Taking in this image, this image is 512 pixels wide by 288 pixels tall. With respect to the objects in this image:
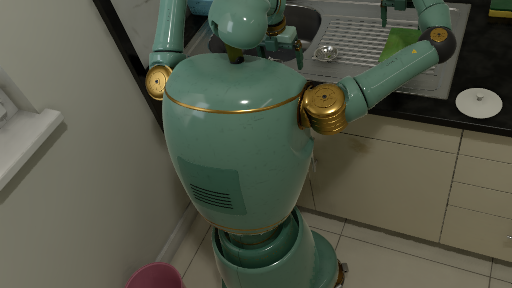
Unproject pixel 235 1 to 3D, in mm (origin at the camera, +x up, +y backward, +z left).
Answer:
(324, -1026, 47)

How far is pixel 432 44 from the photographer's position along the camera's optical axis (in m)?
1.080

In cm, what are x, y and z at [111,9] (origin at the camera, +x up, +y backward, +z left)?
(43.1, -144.5, 46.3)

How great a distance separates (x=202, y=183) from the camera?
1140mm

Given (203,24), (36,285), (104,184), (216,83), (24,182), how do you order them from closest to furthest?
(216,83), (24,182), (36,285), (104,184), (203,24)

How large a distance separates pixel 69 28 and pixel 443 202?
1.352 meters

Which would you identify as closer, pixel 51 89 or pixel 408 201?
pixel 51 89

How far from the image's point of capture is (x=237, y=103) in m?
1.018

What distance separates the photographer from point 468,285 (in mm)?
1760

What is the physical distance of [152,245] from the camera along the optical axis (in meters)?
1.957

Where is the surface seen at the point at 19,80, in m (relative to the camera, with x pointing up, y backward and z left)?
(0.173, -1.232, 0.646)

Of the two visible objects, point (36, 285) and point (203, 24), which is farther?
point (203, 24)

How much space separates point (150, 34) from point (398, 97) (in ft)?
3.010

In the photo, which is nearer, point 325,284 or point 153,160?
point 325,284

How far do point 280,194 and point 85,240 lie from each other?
0.810m

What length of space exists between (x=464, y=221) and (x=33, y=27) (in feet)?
5.013

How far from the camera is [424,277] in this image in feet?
5.950

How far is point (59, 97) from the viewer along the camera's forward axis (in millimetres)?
1363

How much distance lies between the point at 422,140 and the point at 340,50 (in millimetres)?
406

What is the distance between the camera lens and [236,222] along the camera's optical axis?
1.217 m

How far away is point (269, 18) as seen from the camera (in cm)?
121.8

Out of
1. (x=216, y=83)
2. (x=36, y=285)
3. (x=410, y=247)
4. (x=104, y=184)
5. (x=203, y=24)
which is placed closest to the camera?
(x=216, y=83)

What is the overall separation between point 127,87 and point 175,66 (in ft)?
1.352
